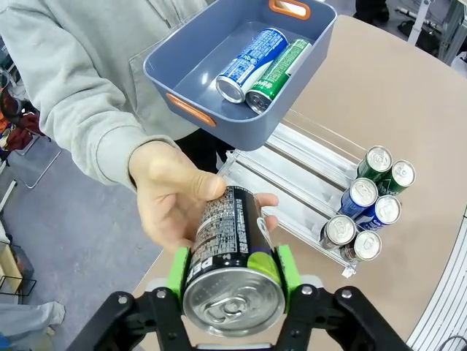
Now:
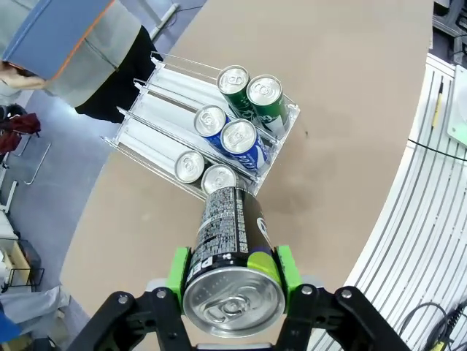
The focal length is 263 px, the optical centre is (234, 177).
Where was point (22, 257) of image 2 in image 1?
[14, 264]
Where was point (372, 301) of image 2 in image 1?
[418, 337]
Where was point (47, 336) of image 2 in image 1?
[29, 348]
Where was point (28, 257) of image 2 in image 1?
[19, 265]
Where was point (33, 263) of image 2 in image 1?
[25, 273]
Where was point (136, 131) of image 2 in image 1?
[241, 176]
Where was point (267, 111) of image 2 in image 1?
[397, 189]
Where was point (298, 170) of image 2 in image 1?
[393, 233]
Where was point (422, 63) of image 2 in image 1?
out of view
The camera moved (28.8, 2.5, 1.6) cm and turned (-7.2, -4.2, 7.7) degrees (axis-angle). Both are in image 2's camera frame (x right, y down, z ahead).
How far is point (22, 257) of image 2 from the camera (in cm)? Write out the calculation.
Match in image 1: (14, 264)
Lens distortion: too large to triangulate
Estimated depth ≈ 161.6 cm
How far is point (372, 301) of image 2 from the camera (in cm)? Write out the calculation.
Match in image 1: (418, 337)
Lens distortion: too large to triangulate
Estimated depth ≈ 49.4 cm
